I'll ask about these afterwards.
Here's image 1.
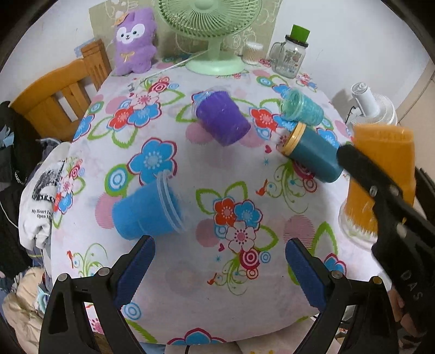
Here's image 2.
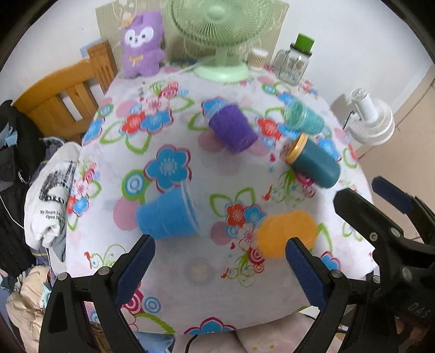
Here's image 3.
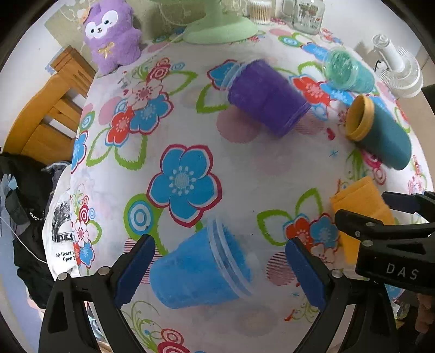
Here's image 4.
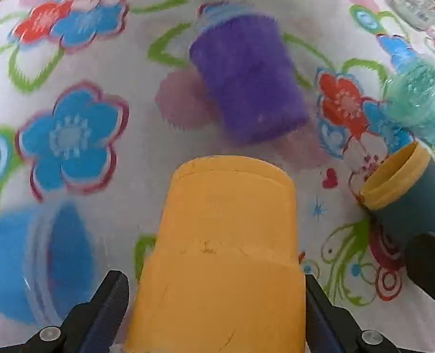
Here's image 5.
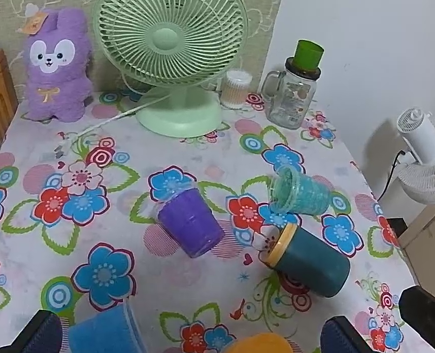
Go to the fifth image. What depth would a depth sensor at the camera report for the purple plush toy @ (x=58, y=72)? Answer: 494 millimeters.
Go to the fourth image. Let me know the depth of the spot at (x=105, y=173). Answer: 188 millimeters.
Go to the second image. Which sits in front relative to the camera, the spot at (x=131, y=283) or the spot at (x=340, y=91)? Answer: The spot at (x=131, y=283).
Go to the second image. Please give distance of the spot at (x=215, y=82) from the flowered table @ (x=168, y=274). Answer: 460 millimeters.
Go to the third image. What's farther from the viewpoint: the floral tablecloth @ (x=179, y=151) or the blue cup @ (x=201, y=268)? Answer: The floral tablecloth.
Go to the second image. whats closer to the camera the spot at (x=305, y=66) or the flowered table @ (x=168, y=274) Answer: The flowered table @ (x=168, y=274).
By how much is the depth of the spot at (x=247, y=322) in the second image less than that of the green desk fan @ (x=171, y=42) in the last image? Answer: 196 millimeters.
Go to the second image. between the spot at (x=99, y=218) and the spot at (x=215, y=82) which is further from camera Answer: The spot at (x=215, y=82).
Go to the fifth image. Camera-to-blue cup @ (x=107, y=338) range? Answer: 261 millimeters.
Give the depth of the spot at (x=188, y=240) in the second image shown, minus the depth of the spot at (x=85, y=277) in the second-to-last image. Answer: 77 millimeters.
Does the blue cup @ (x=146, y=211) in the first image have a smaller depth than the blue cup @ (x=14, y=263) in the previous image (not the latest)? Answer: No.
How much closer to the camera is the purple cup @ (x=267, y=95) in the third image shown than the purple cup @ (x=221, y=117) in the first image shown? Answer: 99 millimeters.
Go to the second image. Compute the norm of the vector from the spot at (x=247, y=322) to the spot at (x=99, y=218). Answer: 298 millimeters.
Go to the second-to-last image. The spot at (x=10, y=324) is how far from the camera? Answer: 141 millimeters.
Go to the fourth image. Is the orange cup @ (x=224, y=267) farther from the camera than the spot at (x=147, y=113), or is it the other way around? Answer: The spot at (x=147, y=113).
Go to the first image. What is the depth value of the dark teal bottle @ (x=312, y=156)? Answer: 234 millimeters.
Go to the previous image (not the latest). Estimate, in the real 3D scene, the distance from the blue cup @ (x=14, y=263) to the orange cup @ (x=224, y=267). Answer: 90 millimeters.
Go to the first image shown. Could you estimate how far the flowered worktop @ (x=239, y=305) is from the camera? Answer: 181 millimeters.
